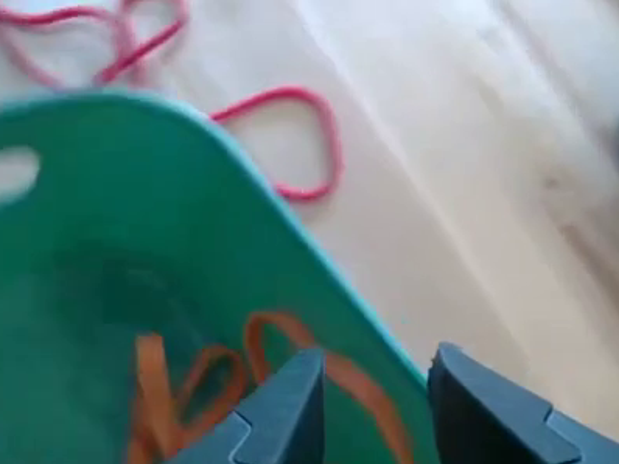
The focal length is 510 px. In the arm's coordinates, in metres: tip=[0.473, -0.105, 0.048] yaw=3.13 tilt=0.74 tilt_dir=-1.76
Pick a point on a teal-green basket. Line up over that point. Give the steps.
Teal-green basket: at (64, 296)
Spot straight below the gripper: (360, 385)
Error right in the picture ≈ -0.085 m
Error up in the picture ≈ 0.028 m
Picture right, in the arm's axes = (cos(yaw), sin(yaw)) = (cos(3.13), sin(3.13)) = (-1.000, 0.012)
Picture up, in the arm's axes = (-sin(yaw), cos(yaw)) = (-0.012, -1.000)
Move = error right · picture right + error up · picture up = -0.085 · (-1.000, 0.012) + 0.028 · (-0.012, -1.000) = (0.085, -0.029) m
Goal = tip + move = (0.473, -0.105) + (0.085, -0.029) = (0.558, -0.134) m
Length of the move = √(0.085² + (-0.029)²) = 0.090 m
Lined up already (within 0.02 m)? 0.090 ≥ 0.02, so no
